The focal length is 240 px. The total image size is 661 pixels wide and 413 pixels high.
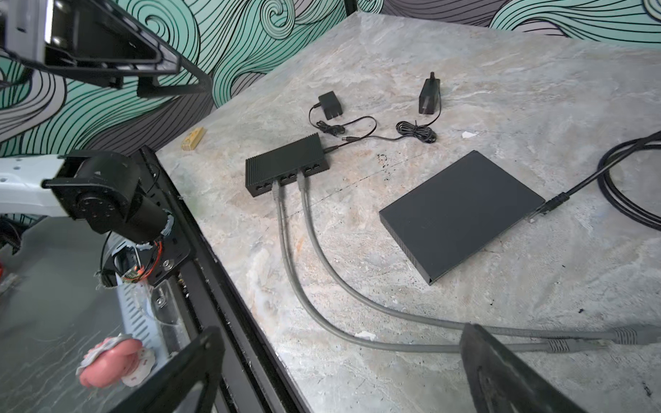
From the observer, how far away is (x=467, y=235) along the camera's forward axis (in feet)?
0.879

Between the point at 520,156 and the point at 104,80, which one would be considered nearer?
the point at 104,80

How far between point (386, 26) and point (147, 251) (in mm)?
735

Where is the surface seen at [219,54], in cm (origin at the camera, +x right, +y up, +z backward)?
(-28.6, 37.1, -63.7)

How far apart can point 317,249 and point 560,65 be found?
0.514 meters

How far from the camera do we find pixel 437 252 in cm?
26.8

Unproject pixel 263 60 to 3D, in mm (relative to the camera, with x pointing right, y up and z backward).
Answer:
(-192, 401, -709)

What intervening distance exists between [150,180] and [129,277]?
0.793 ft

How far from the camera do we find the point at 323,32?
78.2 cm

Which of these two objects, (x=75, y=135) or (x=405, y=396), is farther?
(x=75, y=135)

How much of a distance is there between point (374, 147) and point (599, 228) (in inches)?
11.72

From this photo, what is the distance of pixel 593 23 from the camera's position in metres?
0.417

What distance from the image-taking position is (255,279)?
0.341m

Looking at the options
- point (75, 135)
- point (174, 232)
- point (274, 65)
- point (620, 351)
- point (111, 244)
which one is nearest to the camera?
point (620, 351)

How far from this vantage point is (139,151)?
62.2 centimetres

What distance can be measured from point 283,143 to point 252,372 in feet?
1.172

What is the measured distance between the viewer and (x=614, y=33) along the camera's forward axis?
1.324ft

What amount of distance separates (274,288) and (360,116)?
0.328 m

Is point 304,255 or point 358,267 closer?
point 358,267

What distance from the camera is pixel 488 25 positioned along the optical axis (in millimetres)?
542

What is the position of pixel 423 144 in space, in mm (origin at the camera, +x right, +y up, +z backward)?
(153, 95, -388)

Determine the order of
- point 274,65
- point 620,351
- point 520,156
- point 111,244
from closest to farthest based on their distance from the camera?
point 620,351, point 520,156, point 111,244, point 274,65

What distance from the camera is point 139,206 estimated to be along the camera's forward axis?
1.254ft
